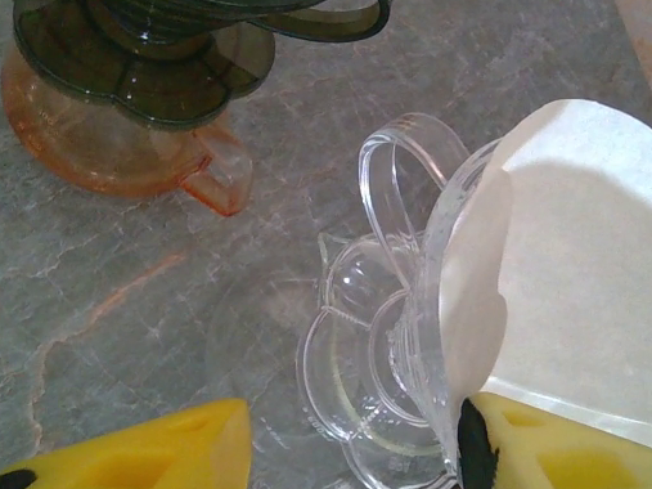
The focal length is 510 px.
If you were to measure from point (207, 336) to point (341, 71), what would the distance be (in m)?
0.196

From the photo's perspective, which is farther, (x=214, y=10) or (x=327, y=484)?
(x=327, y=484)

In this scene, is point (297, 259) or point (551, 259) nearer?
point (551, 259)

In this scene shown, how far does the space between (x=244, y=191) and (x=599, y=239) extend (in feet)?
0.469

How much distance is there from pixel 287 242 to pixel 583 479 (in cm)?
23.5

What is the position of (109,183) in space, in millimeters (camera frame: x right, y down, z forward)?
(-105, -30, 249)

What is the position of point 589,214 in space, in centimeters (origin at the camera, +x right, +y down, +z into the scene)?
(7.5, -0.9, 14.1)

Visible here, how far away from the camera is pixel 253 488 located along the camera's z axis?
256 mm

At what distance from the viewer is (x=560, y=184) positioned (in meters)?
0.133

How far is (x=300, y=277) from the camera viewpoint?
29.3cm

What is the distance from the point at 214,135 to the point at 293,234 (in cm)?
10.2

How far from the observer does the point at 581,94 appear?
467 mm

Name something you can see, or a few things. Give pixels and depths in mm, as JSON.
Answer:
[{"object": "bare desk", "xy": [97, 297], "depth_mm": 244}]

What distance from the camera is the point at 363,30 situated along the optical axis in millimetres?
172

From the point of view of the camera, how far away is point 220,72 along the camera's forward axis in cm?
19.6

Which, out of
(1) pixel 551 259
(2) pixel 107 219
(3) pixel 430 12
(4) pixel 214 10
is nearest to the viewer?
(4) pixel 214 10

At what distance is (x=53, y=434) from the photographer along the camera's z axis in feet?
0.736

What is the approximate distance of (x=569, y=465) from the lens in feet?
0.229
